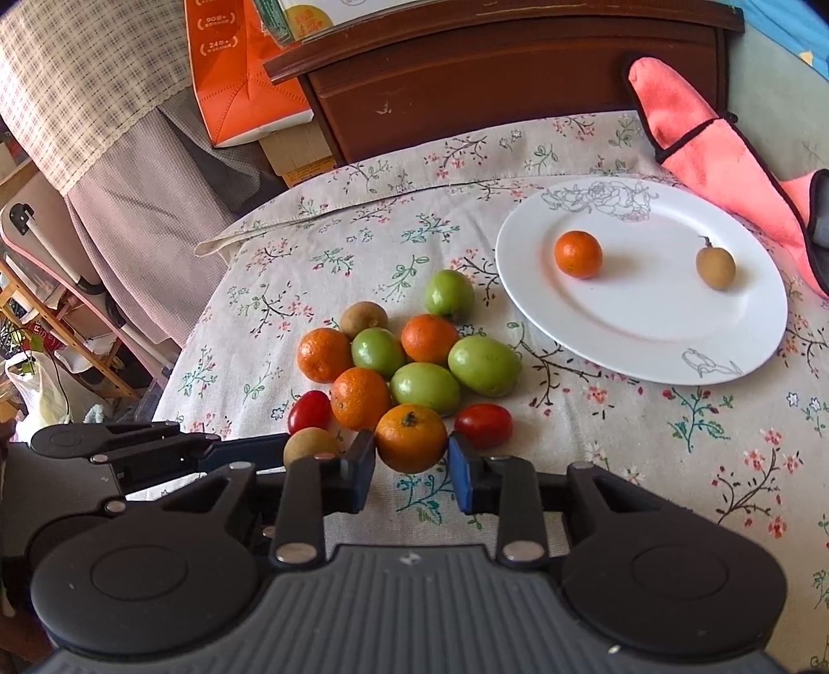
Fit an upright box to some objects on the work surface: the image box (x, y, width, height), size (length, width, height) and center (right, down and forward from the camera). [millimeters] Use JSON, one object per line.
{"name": "green fruit", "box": [448, 335, 73, 63], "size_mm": [32, 24, 24], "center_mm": [35, 18, 187]}

